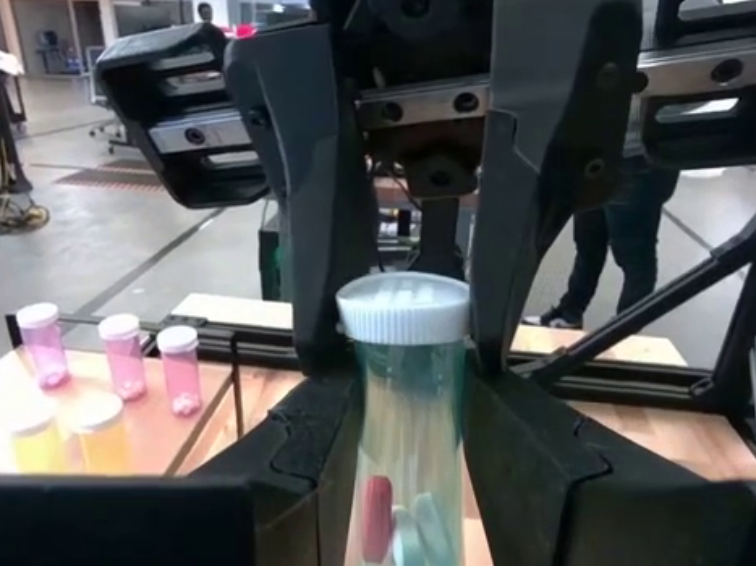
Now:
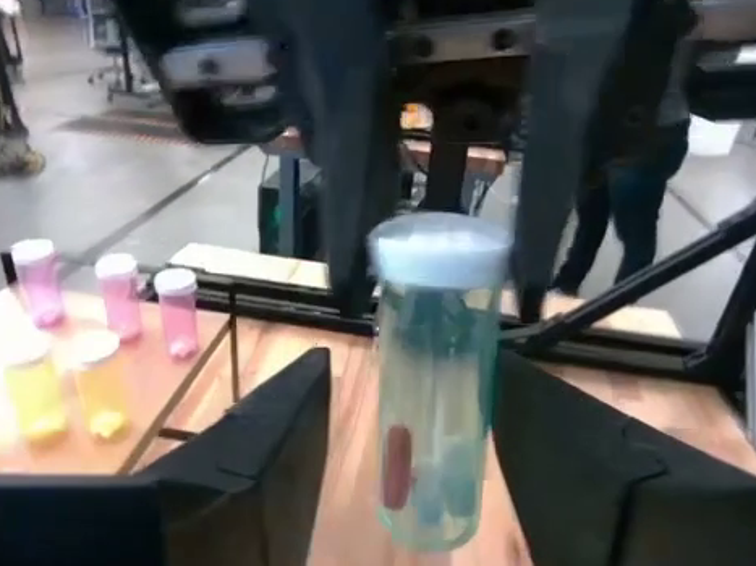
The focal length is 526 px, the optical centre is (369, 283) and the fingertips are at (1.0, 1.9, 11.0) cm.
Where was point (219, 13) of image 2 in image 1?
[202, 87]
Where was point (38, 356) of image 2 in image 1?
[43, 421]
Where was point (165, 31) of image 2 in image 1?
[152, 106]
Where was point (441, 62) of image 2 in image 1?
[408, 124]
